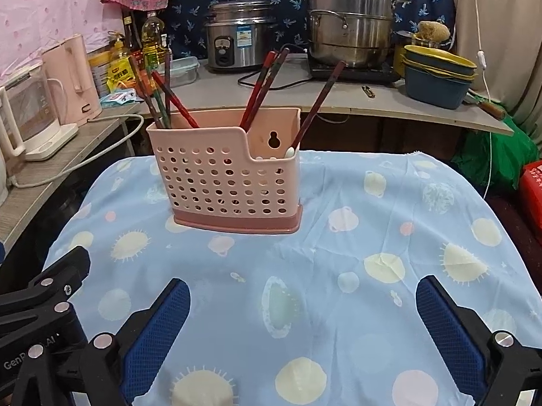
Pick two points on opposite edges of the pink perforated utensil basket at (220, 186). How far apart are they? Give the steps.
Real span ≈ 16.1 cm
Opposite edges: (223, 109), (226, 231)
Span in the image = √((226 - 223)² + (231 - 109)²) = 122 px
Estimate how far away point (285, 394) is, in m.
0.21
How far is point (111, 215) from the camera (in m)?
0.38
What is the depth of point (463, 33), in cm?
80.6
